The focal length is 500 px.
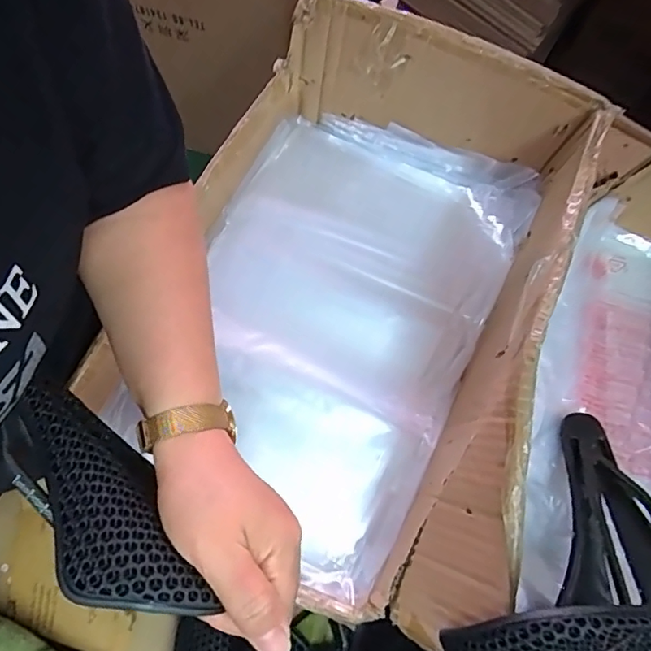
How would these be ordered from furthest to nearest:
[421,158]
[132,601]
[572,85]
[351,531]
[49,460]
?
[421,158] → [351,531] → [572,85] → [49,460] → [132,601]

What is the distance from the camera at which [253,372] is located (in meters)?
0.471

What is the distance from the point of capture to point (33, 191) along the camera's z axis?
0.190m

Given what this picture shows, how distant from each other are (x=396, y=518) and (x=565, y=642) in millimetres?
183

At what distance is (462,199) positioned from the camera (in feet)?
1.742

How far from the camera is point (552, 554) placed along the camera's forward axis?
40.4 centimetres

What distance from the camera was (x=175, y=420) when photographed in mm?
272

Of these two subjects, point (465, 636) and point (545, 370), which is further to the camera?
point (545, 370)

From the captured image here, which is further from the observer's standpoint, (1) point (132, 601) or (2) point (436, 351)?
(2) point (436, 351)

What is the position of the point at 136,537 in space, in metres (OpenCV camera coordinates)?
(-0.094, 0.105, 0.245)

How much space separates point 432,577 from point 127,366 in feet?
0.832

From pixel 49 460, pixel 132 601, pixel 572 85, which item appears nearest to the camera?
pixel 132 601

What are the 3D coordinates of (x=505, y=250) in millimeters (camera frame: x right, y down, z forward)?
(178, -74, 500)

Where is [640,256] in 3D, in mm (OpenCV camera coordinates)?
(320, -71, 521)

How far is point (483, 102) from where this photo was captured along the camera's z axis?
43.8 centimetres

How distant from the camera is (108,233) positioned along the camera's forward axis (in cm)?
28.8

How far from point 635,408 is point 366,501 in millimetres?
260

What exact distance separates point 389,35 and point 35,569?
0.574 meters

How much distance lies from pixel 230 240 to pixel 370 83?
20.3 centimetres

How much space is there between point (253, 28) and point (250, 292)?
0.802 meters

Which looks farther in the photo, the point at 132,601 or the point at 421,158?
the point at 421,158

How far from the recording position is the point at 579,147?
436 mm

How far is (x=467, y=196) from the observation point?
52.9cm
